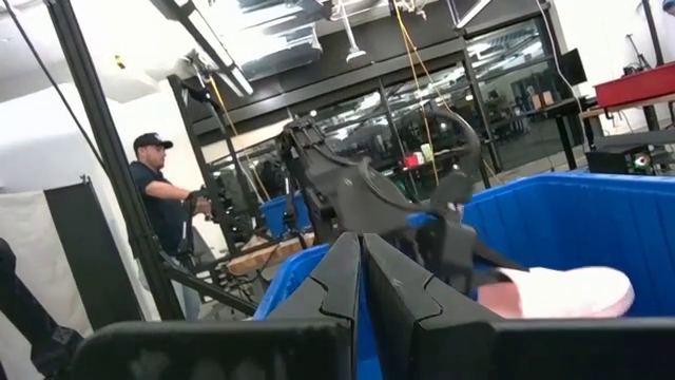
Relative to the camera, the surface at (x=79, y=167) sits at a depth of 349.9cm.
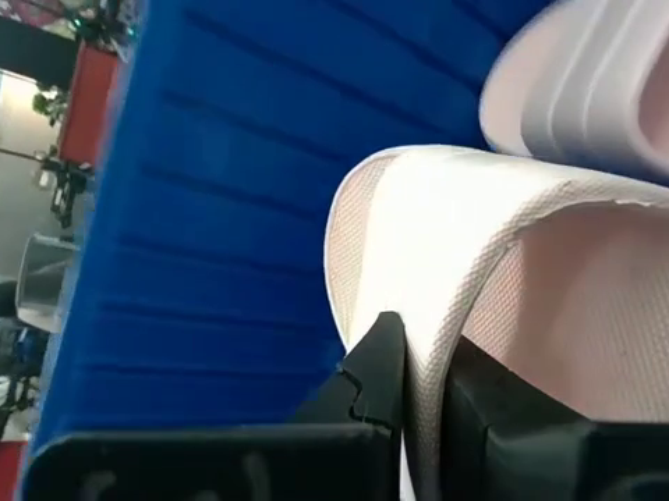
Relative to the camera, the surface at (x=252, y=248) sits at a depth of 22.9cm.
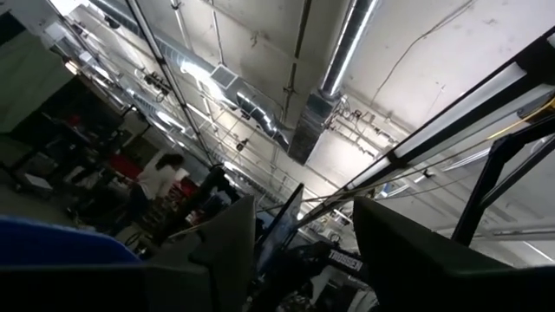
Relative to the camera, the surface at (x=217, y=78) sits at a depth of 327.2cm.
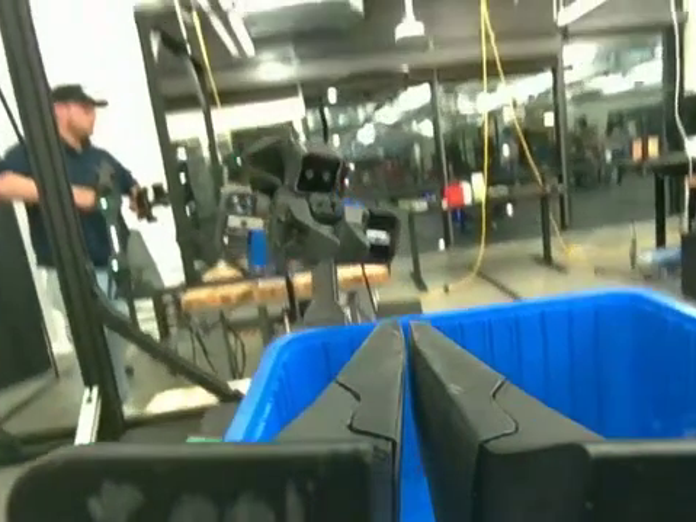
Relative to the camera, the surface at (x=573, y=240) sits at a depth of 508.6cm.
